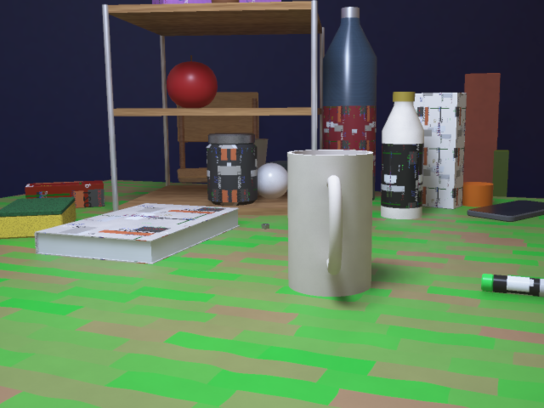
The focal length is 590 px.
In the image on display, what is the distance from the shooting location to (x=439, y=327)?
40.1 cm

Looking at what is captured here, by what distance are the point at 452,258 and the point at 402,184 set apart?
0.226 meters

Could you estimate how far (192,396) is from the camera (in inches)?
12.25

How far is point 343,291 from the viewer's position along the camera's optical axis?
47.3 cm

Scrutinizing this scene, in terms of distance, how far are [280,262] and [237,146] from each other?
313mm

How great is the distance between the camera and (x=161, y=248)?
600 millimetres

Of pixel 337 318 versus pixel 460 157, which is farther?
pixel 460 157

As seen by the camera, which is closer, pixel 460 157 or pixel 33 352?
pixel 33 352

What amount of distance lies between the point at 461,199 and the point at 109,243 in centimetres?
54.7

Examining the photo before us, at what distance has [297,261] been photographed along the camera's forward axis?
1.586 feet

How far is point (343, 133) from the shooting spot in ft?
3.099

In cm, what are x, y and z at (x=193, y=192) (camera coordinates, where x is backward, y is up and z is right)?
(-102.2, 2.0, -13.4)

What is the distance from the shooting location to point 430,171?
0.895 metres

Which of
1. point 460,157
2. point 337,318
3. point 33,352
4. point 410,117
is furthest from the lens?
point 460,157

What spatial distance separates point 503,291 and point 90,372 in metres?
0.318

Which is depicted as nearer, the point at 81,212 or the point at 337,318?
the point at 337,318

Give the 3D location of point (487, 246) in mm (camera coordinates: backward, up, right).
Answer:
(-636, -47, 235)

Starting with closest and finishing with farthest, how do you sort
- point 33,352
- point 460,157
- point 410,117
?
point 33,352, point 410,117, point 460,157

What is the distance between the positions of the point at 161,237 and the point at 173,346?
0.231 metres

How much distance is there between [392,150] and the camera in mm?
797

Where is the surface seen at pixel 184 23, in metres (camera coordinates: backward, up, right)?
(-0.929, 0.281, -0.135)

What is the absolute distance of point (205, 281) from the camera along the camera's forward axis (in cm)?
52.1

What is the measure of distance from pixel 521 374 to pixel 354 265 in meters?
0.170
